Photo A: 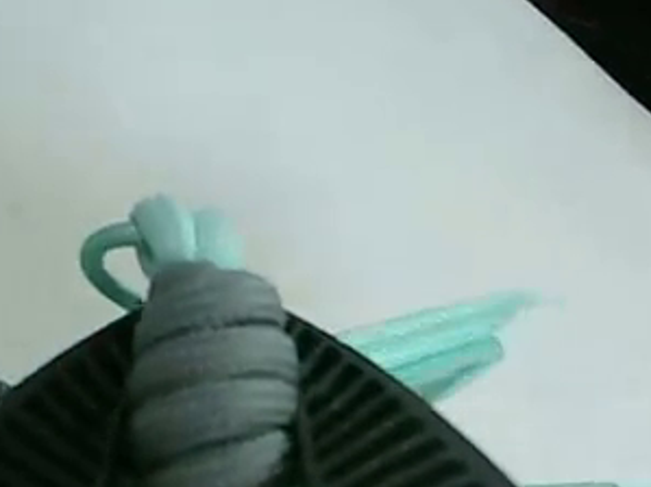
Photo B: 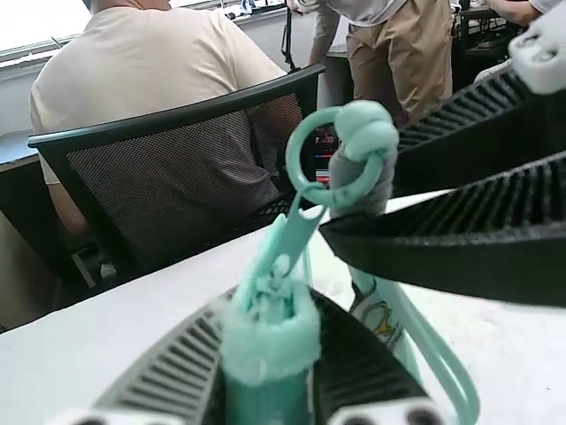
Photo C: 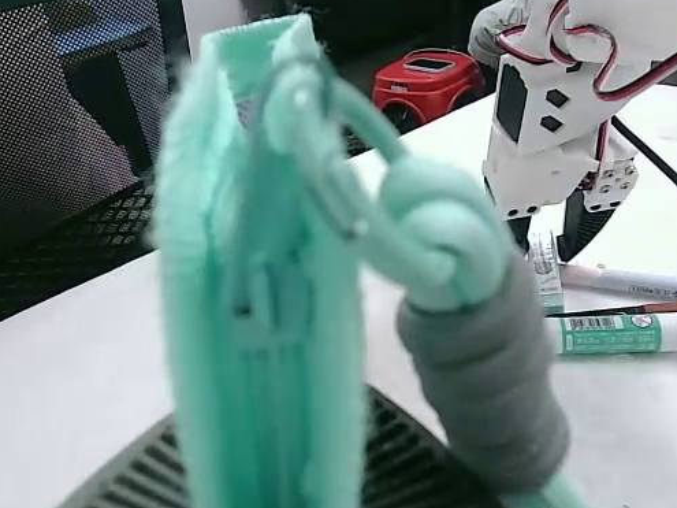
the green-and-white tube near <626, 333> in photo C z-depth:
32.2 centimeters.
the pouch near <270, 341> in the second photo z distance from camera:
10.0 centimeters.
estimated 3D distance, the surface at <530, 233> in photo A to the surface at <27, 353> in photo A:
24.1 centimeters.
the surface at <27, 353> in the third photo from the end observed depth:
38.7 centimeters.
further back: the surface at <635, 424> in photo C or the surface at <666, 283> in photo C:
The surface at <666, 283> in photo C.
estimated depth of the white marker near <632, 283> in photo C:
36.9 centimeters.
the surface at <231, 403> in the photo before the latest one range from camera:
9.9 centimeters.
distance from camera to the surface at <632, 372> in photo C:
31.0 centimeters.
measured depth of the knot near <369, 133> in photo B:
10.4 centimeters.
